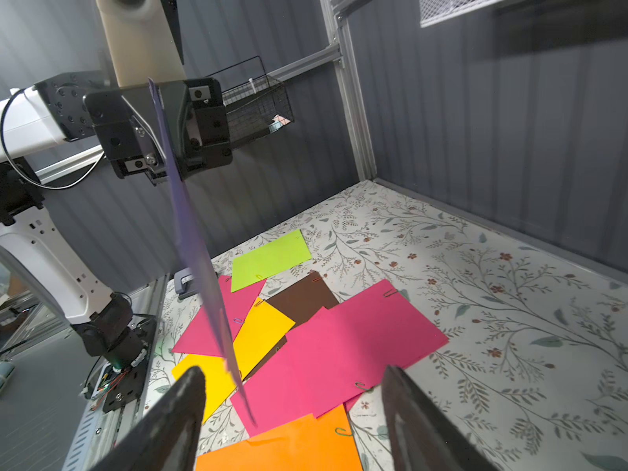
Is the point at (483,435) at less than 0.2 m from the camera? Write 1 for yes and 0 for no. 0
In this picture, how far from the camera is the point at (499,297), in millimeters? 414 mm.
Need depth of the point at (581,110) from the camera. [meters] 0.39 m.
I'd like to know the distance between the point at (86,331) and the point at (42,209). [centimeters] 21 cm.
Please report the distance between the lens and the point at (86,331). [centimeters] 45 cm.
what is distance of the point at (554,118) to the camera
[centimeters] 42 cm.
